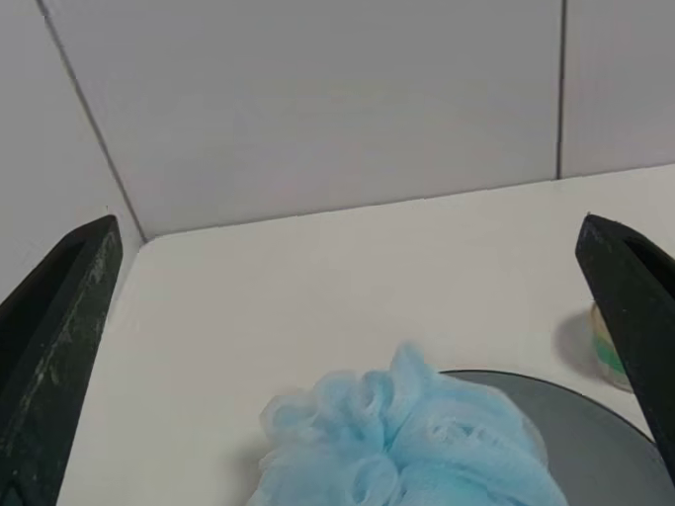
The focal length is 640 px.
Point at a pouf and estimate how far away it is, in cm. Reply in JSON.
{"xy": [405, 483], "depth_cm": 25.5}
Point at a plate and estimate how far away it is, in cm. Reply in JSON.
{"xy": [605, 472], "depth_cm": 33.8}
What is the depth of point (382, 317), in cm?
48.7
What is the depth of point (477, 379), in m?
0.40
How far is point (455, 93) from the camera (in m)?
0.54
